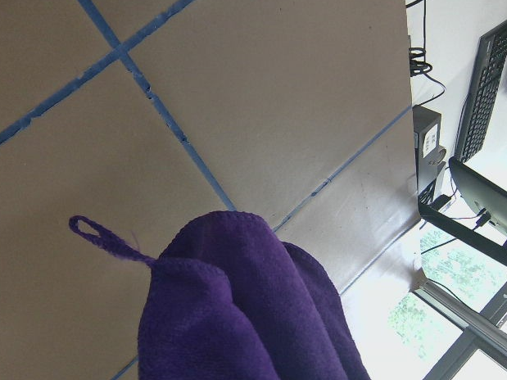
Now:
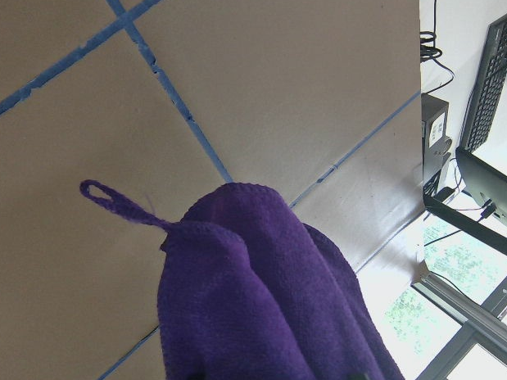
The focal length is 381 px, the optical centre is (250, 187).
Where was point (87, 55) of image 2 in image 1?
[84, 85]
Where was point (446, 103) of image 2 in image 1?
[439, 115]
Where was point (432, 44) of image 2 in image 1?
[423, 59]
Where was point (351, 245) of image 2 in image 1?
[348, 255]
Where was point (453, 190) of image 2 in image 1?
[449, 198]
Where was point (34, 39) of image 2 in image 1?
[34, 72]
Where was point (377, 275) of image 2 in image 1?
[376, 283]
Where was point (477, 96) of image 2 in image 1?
[471, 106]
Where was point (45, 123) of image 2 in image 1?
[44, 149]
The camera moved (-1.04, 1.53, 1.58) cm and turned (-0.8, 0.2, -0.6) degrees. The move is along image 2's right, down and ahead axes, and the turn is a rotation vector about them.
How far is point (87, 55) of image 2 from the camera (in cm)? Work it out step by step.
Match in image 1: (84, 85)
Lens distortion: small
Corrected for the turn = (84, 85) rotated by (0.8, -0.2, 0.6) degrees = (83, 77)
Shift in y = 77 - 55 = 22 px
Pixels from centre = 77 - 187 = -110 px
Depth = (focal length * move down - pixels from centre * move ahead) / shift = (381 * 1.53 - (-110) * 1.58) / 22 = (582.93 - (-173.8)) / 22 = 756.73 / 22 = 34.4 cm
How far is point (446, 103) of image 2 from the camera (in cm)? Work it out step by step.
Match in image 1: (439, 115)
Lens distortion: small
Corrected for the turn = (439, 115) rotated by (0.8, -0.2, 0.6) degrees = (439, 112)
Shift in y = 112 - 103 = 9 px, too small to triangulate
Estimated depth ≈ 88.0 cm
